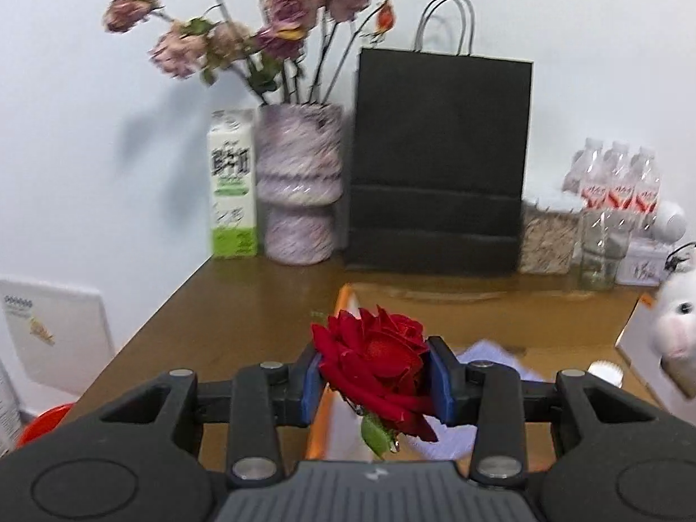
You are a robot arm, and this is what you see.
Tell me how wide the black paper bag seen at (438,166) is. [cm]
26.2
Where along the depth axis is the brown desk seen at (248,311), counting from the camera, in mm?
493
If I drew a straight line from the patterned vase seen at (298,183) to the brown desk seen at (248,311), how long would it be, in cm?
20.4
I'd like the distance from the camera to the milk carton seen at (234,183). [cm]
62.3
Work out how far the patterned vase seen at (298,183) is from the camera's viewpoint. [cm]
59.5
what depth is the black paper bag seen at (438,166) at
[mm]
599
